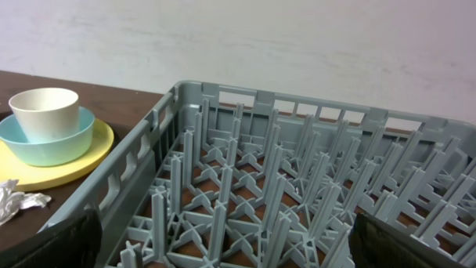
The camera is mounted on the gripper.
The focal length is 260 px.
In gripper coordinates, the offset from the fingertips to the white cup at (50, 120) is 21.9 cm left, 3.8 cm down and 22.5 cm forward.
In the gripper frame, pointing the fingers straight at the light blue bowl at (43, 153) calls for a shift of 23.8 cm left and 8.3 cm down.
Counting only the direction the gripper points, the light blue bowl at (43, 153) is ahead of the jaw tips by 22.0 cm.
